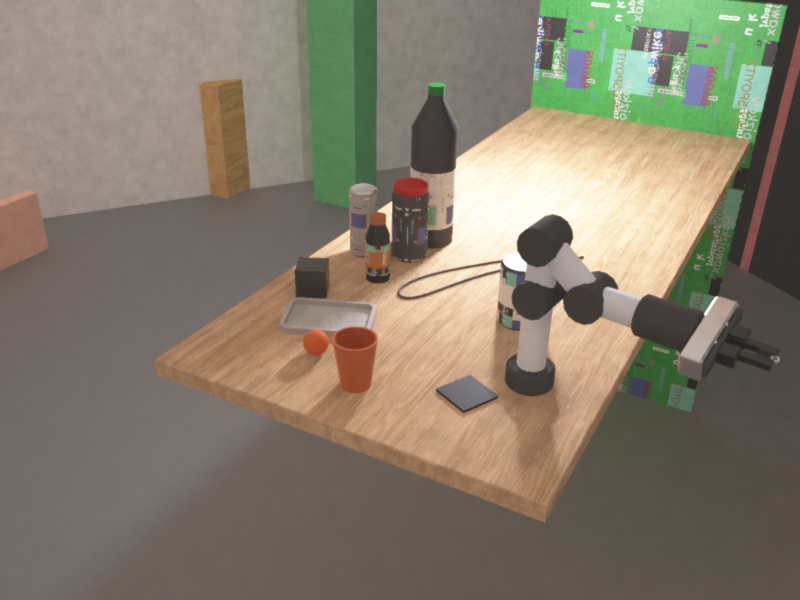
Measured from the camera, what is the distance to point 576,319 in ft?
3.570

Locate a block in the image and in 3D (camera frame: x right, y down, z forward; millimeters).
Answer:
(312, 277), at (-151, -39, 1397)

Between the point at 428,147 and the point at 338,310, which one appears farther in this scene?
the point at 428,147

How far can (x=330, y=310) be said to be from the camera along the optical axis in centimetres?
137.5

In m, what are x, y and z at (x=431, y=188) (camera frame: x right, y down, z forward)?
(0.060, -0.211, 1.538)

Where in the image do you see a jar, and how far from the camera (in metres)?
(410,220), 1.495 metres

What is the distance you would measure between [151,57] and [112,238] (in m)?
0.877

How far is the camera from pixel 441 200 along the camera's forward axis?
61.12 inches

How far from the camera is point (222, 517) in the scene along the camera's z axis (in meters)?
2.227

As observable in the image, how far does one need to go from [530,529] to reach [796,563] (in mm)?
688

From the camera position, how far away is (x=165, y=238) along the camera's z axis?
3784 mm

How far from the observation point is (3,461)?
2.412 meters

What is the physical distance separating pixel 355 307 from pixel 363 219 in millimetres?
211

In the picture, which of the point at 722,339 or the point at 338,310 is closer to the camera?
the point at 722,339

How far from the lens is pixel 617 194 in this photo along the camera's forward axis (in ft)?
6.125

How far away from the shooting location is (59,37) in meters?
3.633

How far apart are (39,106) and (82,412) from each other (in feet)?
5.851

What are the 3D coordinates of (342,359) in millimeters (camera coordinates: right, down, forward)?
(-81, 84, 1143)

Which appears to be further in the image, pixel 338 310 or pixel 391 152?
pixel 391 152
